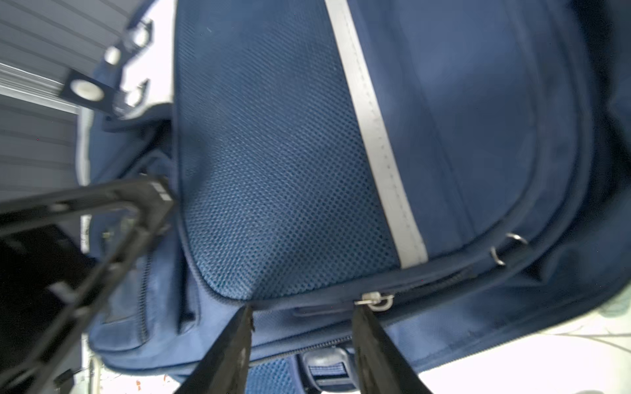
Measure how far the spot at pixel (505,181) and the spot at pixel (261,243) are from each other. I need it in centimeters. 9.3
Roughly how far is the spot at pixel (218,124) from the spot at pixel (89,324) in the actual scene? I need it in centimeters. 8.9
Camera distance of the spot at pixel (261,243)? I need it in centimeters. 9.6
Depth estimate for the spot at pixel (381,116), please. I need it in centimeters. 8.3
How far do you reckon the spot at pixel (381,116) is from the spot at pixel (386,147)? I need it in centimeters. 1.1
